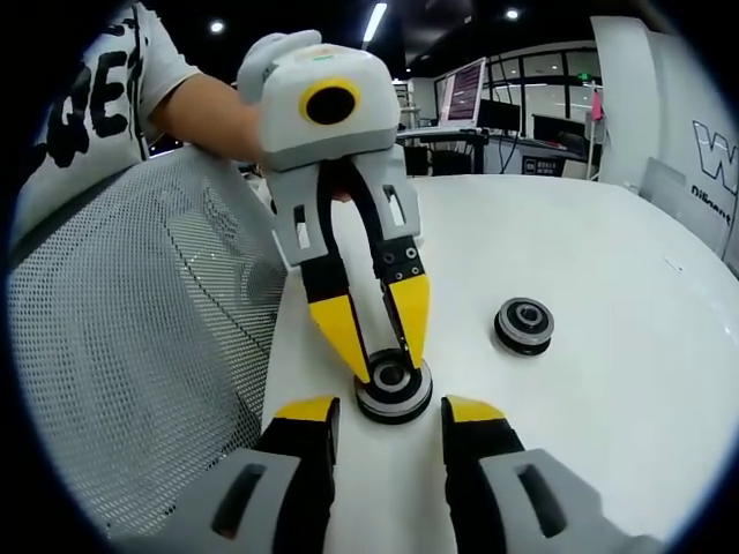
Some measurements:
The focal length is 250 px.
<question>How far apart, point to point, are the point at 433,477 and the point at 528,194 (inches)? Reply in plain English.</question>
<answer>My estimate is 19.4 in.</answer>
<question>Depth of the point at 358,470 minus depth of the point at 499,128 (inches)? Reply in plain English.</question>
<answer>I'd say -72.3 in.</answer>
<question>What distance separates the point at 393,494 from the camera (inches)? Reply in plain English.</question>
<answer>Around 3.4 in.</answer>
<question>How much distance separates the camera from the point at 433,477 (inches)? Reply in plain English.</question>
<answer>It's 3.6 in away.</answer>
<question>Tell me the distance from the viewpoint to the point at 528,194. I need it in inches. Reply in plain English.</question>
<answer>Roughly 15.8 in from the viewpoint.</answer>
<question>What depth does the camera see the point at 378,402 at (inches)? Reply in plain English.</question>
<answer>Its depth is about 4.5 in.</answer>
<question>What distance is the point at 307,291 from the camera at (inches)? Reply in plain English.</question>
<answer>It's 4.7 in away.</answer>
